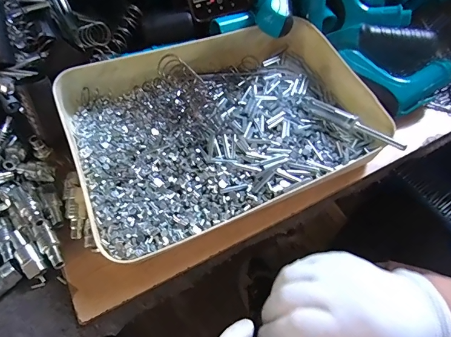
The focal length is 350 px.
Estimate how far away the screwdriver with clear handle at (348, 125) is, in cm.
37.8
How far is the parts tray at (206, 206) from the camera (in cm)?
38.5
